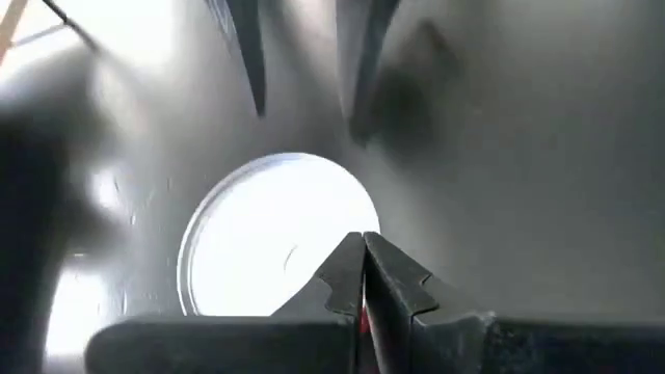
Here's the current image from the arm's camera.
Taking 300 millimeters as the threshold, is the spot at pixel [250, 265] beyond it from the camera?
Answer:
no
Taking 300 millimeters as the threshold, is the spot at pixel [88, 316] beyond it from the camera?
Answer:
no
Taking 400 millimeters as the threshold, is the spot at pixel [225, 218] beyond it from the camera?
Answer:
no
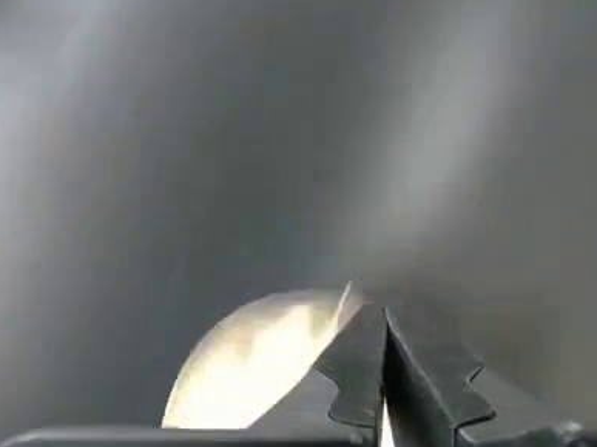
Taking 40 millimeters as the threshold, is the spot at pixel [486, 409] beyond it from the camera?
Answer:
yes
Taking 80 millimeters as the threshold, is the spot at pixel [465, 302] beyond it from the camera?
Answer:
yes
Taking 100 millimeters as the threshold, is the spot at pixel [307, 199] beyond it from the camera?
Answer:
yes
